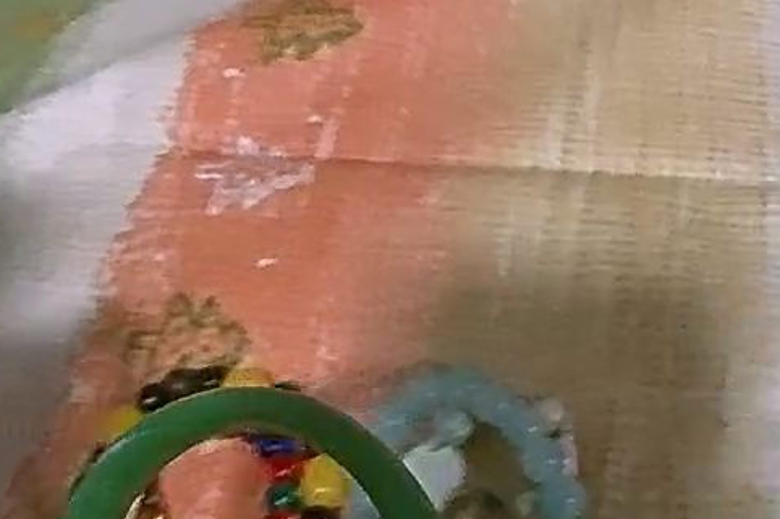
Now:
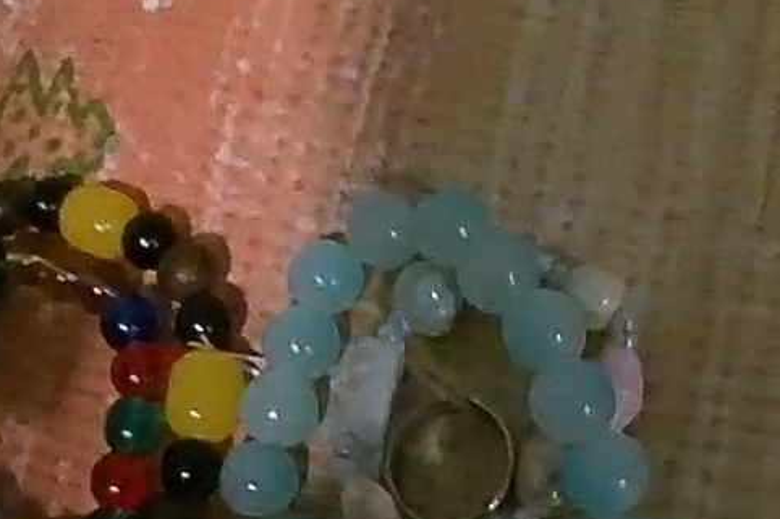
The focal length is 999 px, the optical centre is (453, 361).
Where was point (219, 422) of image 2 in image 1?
[336, 495]
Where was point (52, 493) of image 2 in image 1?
out of view
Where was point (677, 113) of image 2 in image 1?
[585, 316]
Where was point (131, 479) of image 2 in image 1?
out of view
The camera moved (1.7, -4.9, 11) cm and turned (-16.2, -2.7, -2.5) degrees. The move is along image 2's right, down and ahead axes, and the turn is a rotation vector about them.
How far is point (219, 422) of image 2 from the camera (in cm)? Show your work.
Same point in image 1: (336, 495)
Lens distortion: small
With the camera's turn undone = (336, 495) rotated by (16.2, 2.7, 2.5) degrees = (384, 206)
Shift in y = 206 − 422 = -216 px
Pixels from centre = 206 − 361 = -155 px
Depth = (focal length × move down − pixels from centre × move ahead) ÷ shift = (999 × (-4.9) − (-155) × 11) ÷ (-216) = (-4895.1 − (-1705)) ÷ (-216) = -3190.1 ÷ (-216) = 14.8 cm
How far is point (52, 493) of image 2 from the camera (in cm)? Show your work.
Same point in image 1: out of view, so can't triangulate
Estimated depth ≈ 15.3 cm
